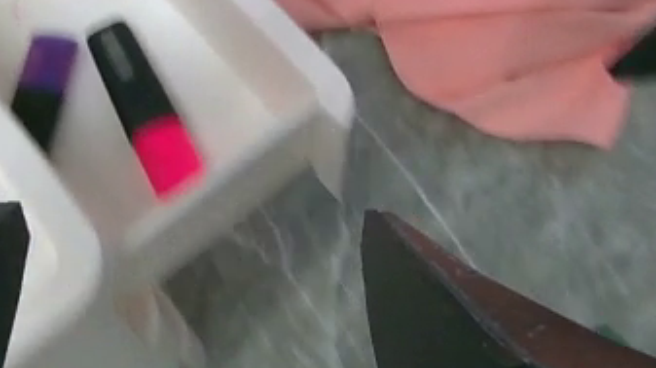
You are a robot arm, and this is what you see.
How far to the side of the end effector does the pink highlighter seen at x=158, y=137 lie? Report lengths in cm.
Left: 2.7 cm

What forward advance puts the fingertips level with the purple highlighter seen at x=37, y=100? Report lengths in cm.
Around 17.6 cm

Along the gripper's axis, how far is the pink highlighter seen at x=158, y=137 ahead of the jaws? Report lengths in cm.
Around 15.1 cm

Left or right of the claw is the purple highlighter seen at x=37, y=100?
Left

